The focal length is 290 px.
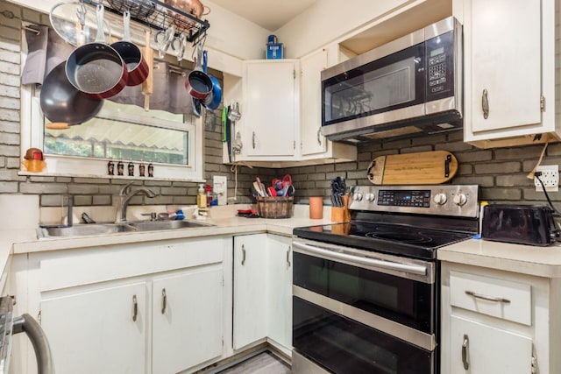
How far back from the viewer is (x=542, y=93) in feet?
3.84

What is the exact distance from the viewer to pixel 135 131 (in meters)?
2.06

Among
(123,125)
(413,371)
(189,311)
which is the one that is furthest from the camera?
(123,125)

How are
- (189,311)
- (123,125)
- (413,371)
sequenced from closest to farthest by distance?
(413,371), (189,311), (123,125)

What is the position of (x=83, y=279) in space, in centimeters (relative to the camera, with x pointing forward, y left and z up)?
(129, 87, -41)

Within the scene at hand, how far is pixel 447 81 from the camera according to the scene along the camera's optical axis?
1390 mm

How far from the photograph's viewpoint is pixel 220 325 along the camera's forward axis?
173cm

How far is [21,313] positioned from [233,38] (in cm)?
210

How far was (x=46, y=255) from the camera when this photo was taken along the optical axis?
1.22 m

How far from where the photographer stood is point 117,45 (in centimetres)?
159

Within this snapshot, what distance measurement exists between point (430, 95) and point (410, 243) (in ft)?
2.42

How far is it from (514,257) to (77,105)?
227cm

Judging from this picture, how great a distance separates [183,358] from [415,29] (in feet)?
7.73

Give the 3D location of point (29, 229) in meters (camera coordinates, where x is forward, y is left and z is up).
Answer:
(1.55, 1.33, -0.23)

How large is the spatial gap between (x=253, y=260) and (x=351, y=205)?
0.78 meters

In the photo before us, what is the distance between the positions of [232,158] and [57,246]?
1378 mm

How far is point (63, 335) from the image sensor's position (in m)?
1.26

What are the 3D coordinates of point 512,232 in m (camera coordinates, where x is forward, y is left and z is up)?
(1.25, -0.99, -0.19)

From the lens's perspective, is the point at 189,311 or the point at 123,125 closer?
the point at 189,311

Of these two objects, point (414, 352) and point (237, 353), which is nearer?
point (414, 352)

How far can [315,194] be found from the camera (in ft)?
8.19

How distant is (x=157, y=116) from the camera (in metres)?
2.17

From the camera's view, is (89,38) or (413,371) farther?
(89,38)
